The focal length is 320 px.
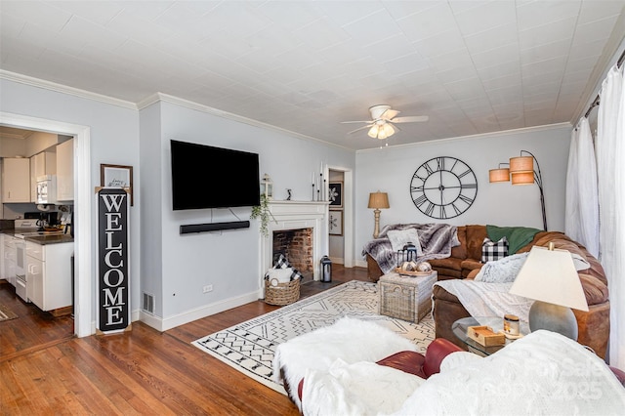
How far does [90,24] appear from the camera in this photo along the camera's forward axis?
2035 millimetres

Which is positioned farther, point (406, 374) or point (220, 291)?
point (220, 291)

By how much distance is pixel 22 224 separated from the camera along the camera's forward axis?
534 cm

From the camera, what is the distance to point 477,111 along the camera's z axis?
13.0 feet

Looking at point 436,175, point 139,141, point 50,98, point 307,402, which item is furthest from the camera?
point 436,175

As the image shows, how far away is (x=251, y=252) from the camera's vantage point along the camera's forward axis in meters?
4.28

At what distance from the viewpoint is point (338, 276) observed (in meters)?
5.72

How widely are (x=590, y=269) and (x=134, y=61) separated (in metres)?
3.79

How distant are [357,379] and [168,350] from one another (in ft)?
7.05

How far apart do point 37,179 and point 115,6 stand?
163 inches

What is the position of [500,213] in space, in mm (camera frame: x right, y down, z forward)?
(3063, 88, 5145)

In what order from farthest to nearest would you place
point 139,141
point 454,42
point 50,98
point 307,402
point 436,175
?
point 436,175, point 139,141, point 50,98, point 454,42, point 307,402

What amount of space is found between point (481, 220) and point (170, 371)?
4.98 meters

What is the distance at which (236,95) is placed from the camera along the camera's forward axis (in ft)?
10.8

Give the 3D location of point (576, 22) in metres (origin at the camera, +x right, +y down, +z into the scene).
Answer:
(1.71, -1.20, 2.04)

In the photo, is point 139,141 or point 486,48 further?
point 139,141

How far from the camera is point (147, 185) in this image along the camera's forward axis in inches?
138

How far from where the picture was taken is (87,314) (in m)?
3.20

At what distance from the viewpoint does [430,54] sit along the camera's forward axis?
2.46 metres

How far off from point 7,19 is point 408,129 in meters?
4.40

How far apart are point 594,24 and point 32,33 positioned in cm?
373

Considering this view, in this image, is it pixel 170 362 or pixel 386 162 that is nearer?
pixel 170 362

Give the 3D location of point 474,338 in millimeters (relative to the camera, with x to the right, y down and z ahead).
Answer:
(955, 770, 1865)
